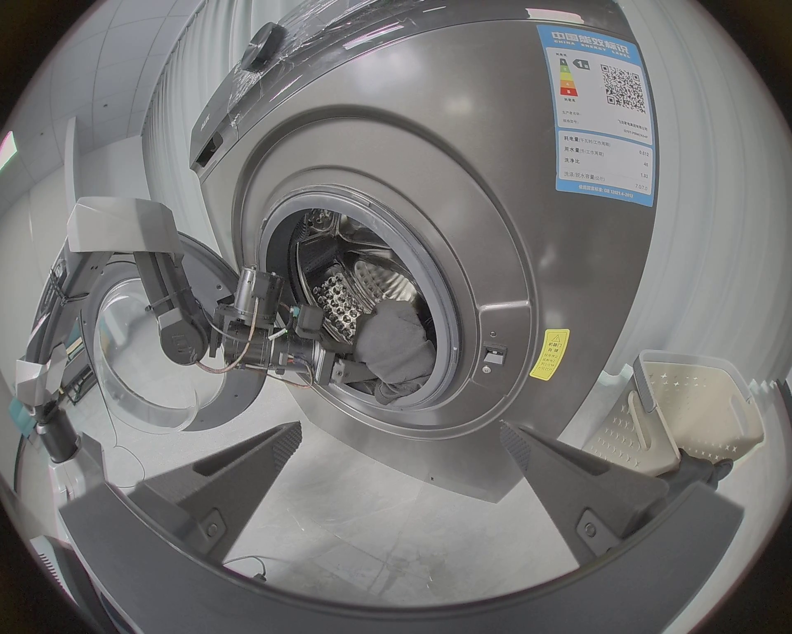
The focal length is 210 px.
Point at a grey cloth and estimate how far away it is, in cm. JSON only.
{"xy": [392, 344], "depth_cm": 29.2}
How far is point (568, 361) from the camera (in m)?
0.146
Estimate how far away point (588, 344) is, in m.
0.131
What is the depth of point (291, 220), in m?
0.248
